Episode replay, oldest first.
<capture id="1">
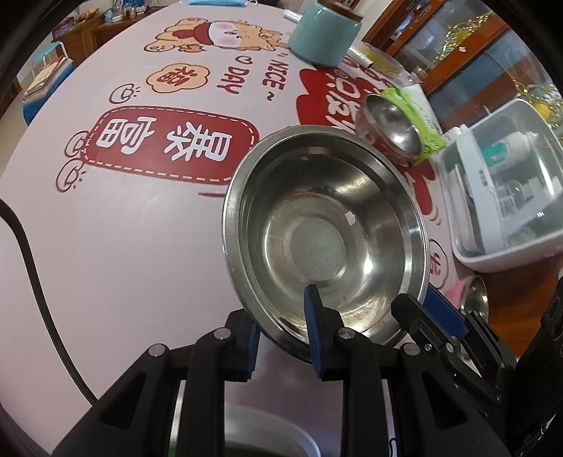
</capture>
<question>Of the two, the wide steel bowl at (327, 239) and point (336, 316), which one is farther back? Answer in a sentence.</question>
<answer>The wide steel bowl at (327, 239), it's more distant.</answer>
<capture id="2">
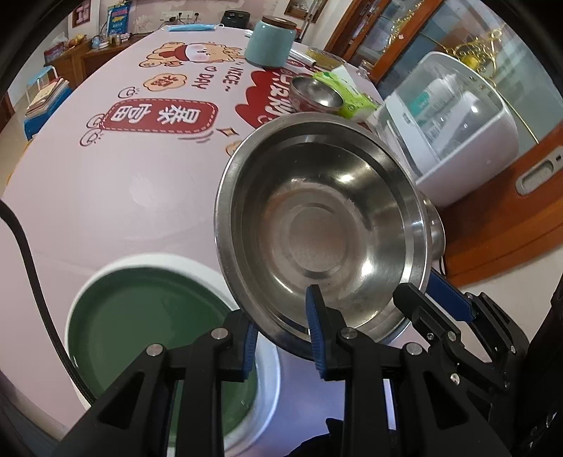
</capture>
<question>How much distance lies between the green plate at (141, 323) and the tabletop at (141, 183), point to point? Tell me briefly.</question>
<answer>Just about 17.0 cm.</answer>
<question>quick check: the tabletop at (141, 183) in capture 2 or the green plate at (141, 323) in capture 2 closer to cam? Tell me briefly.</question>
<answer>The green plate, I think.</answer>
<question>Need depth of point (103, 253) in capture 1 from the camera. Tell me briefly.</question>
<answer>Estimated at 14.4 cm.</answer>
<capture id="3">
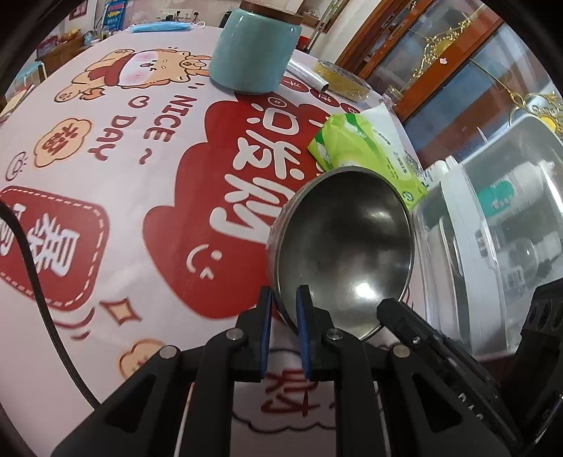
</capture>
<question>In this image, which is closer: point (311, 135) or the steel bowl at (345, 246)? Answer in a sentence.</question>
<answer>Pretty sure it's the steel bowl at (345, 246).</answer>
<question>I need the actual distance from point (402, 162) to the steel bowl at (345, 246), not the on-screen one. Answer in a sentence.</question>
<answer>I get 13.7 cm.</answer>
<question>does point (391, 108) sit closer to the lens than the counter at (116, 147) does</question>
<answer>nope</answer>
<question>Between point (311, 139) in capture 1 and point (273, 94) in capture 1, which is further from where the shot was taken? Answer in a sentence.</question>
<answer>Point (273, 94) in capture 1 is farther.</answer>
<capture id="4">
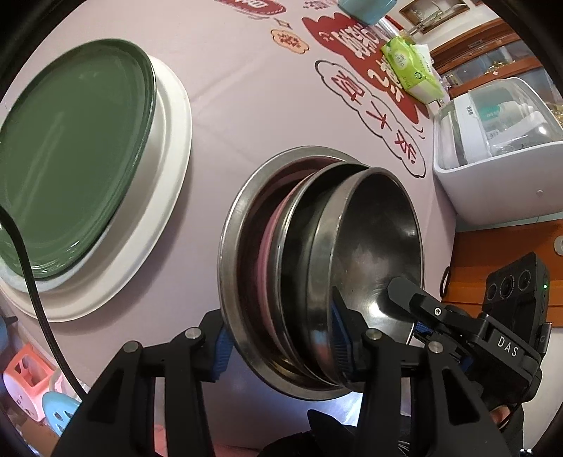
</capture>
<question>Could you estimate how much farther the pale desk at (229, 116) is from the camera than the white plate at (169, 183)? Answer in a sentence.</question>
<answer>The pale desk at (229, 116) is 3.8 cm farther back.</answer>
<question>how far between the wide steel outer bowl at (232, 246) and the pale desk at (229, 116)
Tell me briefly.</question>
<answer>Roughly 12.3 cm in a straight line.</answer>
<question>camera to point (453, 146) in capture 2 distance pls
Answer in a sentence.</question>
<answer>Point (453, 146) in capture 2 sits about 24.5 cm away.</answer>
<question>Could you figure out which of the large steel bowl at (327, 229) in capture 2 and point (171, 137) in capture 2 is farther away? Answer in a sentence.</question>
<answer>Point (171, 137) in capture 2 lies farther out.</answer>
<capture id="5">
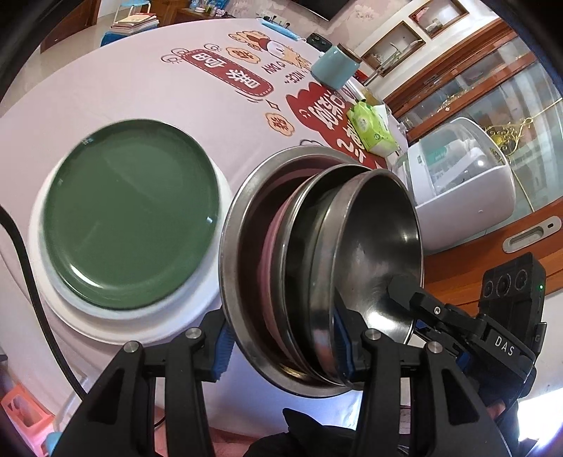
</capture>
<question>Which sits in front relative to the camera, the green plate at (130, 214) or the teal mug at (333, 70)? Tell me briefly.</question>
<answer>the green plate</answer>
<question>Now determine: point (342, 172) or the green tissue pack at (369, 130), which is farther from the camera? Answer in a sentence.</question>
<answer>My answer is the green tissue pack at (369, 130).</answer>
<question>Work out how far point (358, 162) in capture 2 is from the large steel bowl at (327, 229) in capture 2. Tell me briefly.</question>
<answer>Around 5.7 cm.</answer>
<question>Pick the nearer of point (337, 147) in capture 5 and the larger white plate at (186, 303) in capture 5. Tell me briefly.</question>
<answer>Going with the larger white plate at (186, 303) in capture 5.</answer>
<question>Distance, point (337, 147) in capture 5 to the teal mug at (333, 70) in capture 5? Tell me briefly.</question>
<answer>Looks like 29.4 cm.</answer>
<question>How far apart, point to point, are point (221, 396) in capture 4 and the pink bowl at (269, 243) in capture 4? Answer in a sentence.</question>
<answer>I get 13.4 cm.</answer>
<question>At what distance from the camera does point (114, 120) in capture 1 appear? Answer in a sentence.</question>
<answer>The depth is 17.0 cm.</answer>
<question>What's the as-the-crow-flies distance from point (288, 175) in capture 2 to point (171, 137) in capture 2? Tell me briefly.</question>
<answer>Roughly 22.4 cm in a straight line.</answer>
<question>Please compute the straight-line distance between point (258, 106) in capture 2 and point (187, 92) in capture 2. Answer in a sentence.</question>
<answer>That's roughly 13.8 cm.</answer>
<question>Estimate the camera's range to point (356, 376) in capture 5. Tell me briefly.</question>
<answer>Looks like 6.3 cm.</answer>
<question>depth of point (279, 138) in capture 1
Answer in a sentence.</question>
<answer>I'd estimate 11.5 cm.</answer>
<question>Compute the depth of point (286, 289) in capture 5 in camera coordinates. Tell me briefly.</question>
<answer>Maybe 9.1 cm.</answer>
